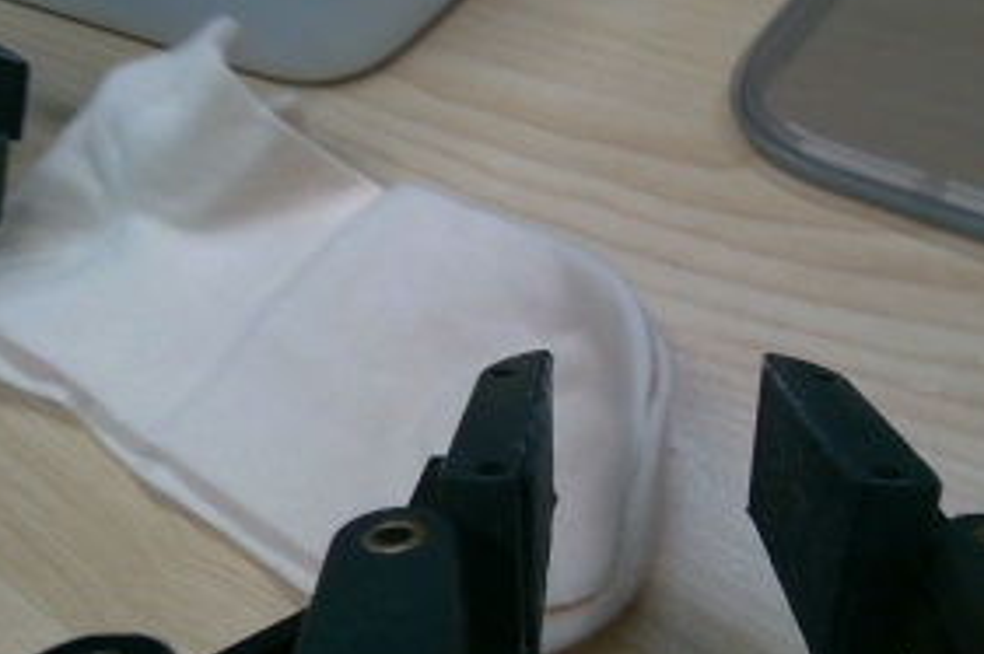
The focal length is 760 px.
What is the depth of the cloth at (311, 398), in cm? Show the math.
True span ≈ 8.1 cm
Edges: (225, 532), (441, 197)
Span in pixels = sqrt((441 - 225)^2 + (532 - 197)^2) = 399 px
Depth = focal length * true span / span in pixels = 760 * 8.1 / 399 = 15.4 cm
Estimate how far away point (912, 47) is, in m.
0.207
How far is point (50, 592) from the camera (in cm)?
14.3
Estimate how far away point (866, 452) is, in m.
0.077
